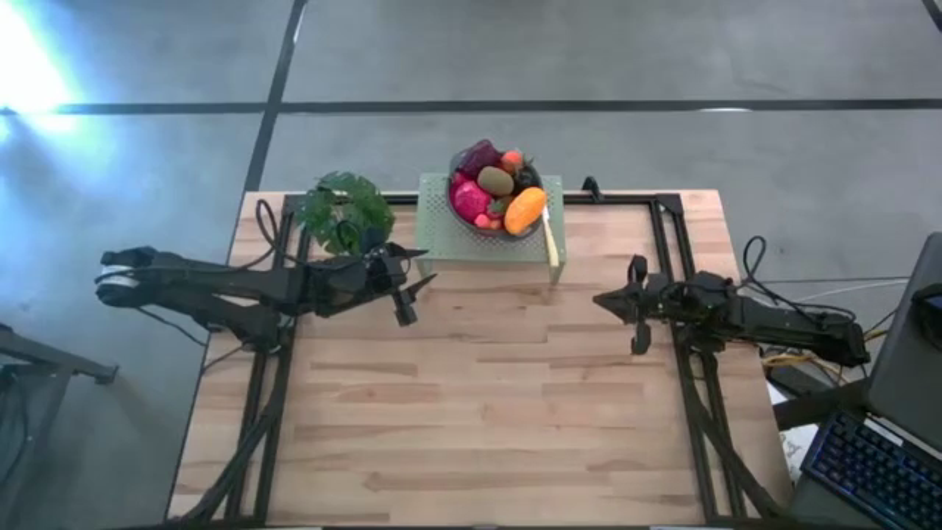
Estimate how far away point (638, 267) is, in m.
0.90
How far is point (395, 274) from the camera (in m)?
0.76
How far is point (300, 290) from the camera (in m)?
0.75
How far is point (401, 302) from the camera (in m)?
0.83
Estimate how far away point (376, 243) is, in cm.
81.3
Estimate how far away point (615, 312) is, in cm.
89.9
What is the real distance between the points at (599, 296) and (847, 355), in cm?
45.8
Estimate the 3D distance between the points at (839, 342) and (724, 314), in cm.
22.3
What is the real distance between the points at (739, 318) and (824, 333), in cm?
15.1
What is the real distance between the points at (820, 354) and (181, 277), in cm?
113.4
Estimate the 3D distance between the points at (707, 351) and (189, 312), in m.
0.97
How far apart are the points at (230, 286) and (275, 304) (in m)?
0.07
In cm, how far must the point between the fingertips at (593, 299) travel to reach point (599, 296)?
1.3
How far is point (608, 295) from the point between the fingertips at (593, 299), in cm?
2.9
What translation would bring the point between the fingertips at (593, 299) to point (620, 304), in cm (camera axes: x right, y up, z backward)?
4.4, -0.7, 2.4
